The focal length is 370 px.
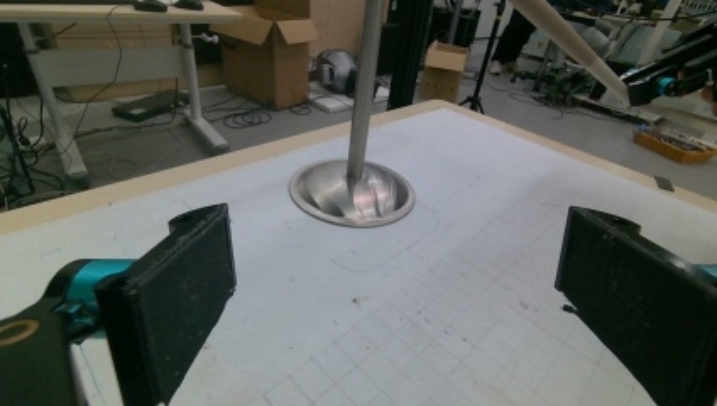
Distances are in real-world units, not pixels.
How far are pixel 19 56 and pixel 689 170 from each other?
3.827 m

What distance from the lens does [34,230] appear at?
12.91 inches

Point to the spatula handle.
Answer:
(569, 41)

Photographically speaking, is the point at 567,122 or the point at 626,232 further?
the point at 567,122

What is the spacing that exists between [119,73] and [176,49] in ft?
0.897

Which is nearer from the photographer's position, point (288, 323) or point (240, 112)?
point (288, 323)

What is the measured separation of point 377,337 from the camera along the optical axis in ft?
0.900

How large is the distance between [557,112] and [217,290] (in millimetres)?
3348

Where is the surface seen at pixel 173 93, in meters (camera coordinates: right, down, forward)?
(-1.107, -0.651, 2.178)

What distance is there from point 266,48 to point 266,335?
84.66 inches

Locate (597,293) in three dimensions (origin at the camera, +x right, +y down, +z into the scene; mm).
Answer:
(50, 19, 77)

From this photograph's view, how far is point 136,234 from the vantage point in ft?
1.108

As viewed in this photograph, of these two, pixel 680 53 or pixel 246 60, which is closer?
pixel 680 53

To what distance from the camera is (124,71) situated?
64.50 inches

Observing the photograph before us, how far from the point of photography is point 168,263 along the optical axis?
0.214 ft

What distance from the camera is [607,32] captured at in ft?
10.983

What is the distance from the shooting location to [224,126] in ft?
6.616

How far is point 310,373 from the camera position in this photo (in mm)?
245
